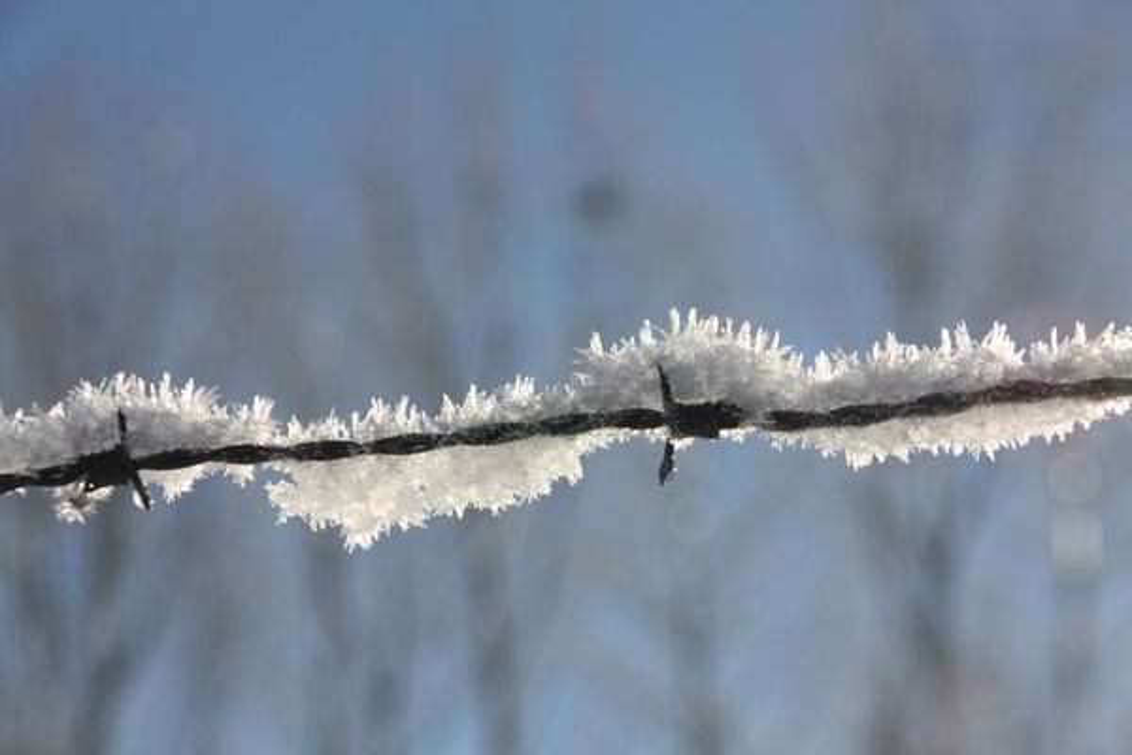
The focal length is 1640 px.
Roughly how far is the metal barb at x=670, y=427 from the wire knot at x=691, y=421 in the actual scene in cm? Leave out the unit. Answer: 0.5
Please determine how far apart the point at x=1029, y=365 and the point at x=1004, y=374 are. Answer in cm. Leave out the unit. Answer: 0.6
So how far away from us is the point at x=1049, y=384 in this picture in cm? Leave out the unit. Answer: 35.1
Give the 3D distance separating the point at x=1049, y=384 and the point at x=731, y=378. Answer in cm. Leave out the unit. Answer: 6.8
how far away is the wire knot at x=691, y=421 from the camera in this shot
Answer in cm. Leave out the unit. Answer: 35.6
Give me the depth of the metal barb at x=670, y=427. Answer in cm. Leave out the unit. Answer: 35.6
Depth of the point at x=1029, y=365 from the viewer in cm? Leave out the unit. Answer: 35.3
